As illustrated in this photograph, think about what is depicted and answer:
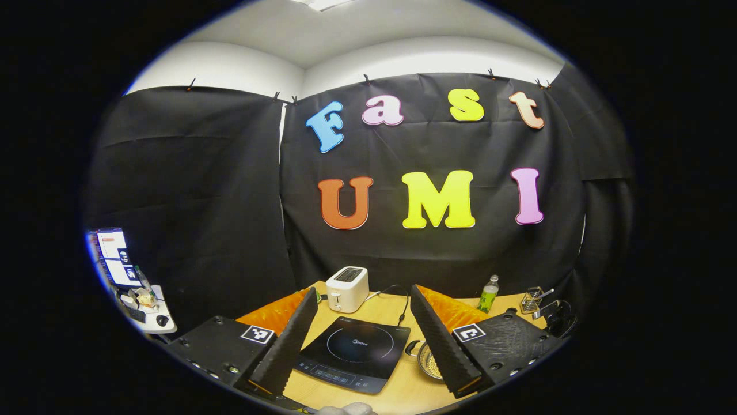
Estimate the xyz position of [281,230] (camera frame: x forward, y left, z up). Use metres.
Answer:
(1.031, 0.517, -0.139)

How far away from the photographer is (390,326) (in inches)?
18.62

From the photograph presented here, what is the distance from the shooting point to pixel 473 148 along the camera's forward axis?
70.6cm

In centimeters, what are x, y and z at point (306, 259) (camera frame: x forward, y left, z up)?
(101.3, 35.6, -32.8)

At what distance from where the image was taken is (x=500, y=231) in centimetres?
67.9

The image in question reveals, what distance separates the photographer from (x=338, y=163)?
92.0 cm

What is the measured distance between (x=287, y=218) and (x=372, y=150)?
0.670m

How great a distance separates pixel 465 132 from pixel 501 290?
902 mm

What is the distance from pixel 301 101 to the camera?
38.56 inches

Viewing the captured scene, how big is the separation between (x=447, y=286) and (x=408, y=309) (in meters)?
0.272

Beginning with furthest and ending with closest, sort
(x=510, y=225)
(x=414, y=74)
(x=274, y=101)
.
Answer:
(x=274, y=101) > (x=414, y=74) > (x=510, y=225)

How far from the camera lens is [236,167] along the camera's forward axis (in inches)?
31.21

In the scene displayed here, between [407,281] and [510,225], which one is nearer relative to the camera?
[510,225]

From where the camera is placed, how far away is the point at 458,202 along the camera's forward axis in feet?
2.456

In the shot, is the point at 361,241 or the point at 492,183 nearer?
the point at 492,183

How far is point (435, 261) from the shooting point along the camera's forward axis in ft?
2.584

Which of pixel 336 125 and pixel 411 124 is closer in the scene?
pixel 411 124

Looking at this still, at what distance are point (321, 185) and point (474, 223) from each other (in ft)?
2.598

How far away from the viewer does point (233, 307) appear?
676 mm

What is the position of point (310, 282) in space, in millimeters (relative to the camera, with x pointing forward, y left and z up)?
(1015, 345, -500)

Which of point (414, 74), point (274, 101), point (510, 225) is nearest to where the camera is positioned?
point (510, 225)

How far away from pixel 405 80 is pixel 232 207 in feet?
3.967

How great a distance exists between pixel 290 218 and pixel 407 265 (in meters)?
0.725
